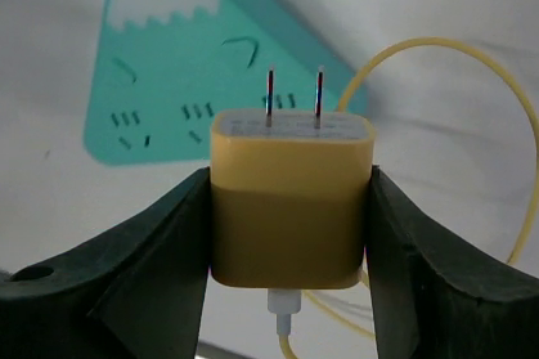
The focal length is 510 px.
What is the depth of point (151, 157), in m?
0.266
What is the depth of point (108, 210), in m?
0.326
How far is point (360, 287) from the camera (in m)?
0.297
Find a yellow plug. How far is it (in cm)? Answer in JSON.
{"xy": [290, 170], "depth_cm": 12.6}
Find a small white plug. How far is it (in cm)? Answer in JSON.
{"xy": [284, 301], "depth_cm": 14.1}
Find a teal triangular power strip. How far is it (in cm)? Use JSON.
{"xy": [192, 35], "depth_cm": 22.4}
